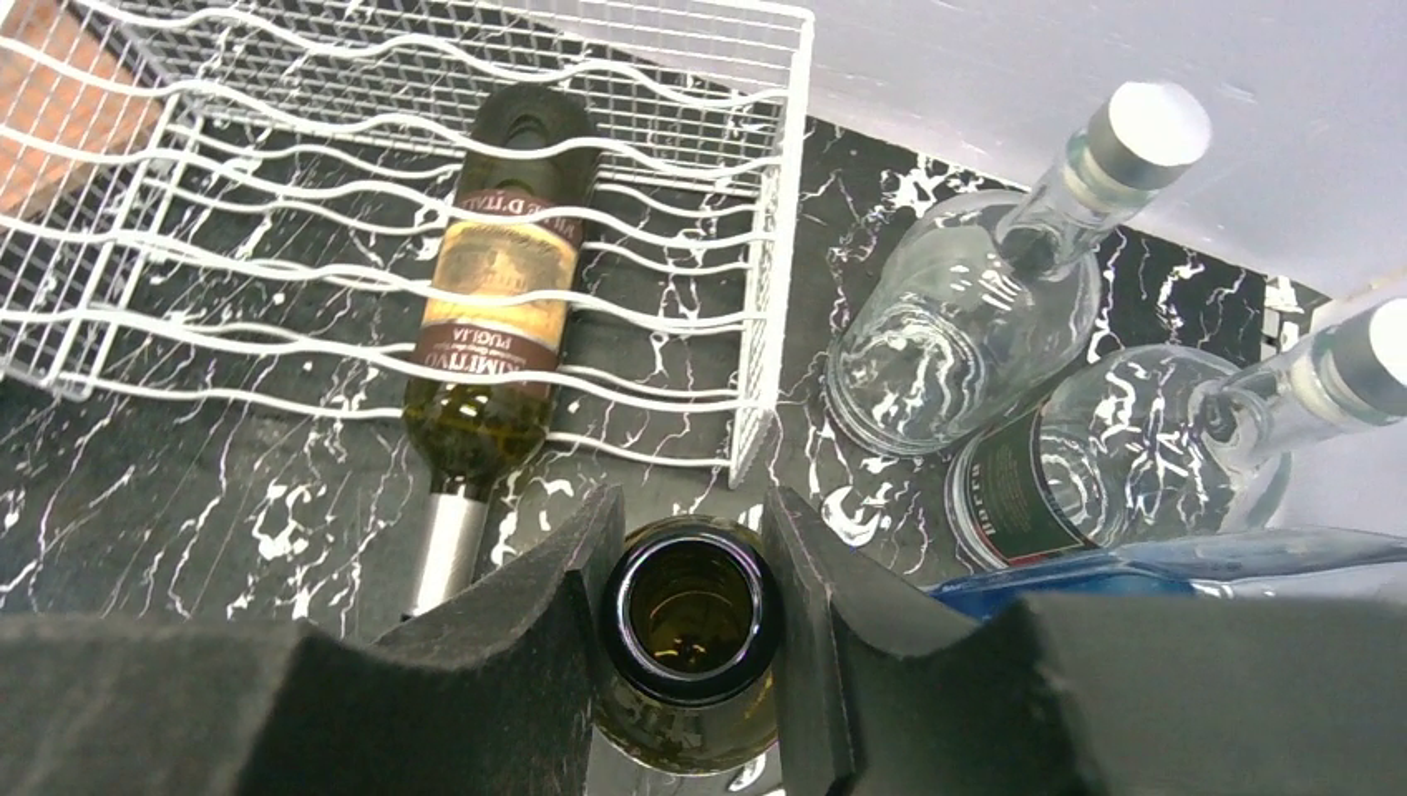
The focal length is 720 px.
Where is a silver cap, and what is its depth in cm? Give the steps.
Location: (1150, 128)
Edges: (1107, 175), (1190, 93)
Size in the image = √((1190 - 1107)² + (175 - 93)²) = 117 px
Actual size ≈ 3.4 cm
Depth = focal length · actual size / size in the image = 720 · 3.4 / 117 = 20.9 cm
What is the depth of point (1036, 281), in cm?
28.6
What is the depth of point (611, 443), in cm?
41.5
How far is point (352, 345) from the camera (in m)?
0.417
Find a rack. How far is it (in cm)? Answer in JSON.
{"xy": [183, 98], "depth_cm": 45.1}
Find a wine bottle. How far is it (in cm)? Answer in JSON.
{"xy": [691, 604], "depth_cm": 12.8}
